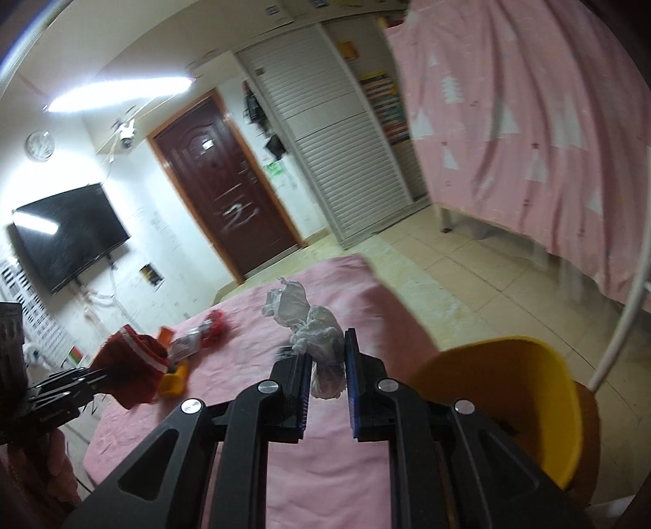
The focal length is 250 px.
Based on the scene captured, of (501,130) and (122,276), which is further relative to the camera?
(122,276)

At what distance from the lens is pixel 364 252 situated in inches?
79.67

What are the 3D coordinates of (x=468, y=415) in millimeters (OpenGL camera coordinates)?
(45, -44, -62)

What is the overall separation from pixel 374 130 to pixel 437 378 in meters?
2.054

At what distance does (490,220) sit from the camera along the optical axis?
1102mm

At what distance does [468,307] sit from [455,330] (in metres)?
0.150

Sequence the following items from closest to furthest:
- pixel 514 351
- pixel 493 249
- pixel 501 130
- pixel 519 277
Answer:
pixel 514 351
pixel 501 130
pixel 519 277
pixel 493 249

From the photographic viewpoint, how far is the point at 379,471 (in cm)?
11.9

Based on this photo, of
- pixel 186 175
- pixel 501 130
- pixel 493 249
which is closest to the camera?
pixel 501 130

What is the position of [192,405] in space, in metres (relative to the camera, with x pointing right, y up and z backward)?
(-0.044, -0.042, -0.066)

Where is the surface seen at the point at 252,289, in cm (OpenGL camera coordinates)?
(-12.3, -1.9, -40.3)

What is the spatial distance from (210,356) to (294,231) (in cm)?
243.2

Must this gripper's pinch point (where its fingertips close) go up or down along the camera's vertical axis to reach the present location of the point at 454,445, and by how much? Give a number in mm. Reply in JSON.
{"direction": "down", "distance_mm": 17}

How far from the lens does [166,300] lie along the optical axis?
1750 millimetres

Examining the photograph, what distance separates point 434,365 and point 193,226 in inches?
106.73

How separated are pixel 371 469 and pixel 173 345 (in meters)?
0.325

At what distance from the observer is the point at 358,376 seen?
3.40 inches

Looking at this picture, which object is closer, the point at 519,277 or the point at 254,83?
the point at 519,277

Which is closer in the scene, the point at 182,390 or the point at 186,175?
the point at 182,390

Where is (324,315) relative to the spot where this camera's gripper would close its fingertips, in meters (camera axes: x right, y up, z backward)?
(-0.002, 0.017, -0.002)

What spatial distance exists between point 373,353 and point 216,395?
181 millimetres

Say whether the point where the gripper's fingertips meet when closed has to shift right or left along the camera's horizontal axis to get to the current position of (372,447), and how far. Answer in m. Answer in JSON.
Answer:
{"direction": "right", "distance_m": 0.029}

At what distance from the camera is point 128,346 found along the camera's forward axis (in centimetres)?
15.9

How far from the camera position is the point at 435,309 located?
3.900ft

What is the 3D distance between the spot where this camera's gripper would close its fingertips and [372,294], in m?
0.148

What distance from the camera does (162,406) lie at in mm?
260

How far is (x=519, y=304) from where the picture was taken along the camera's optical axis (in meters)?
0.913
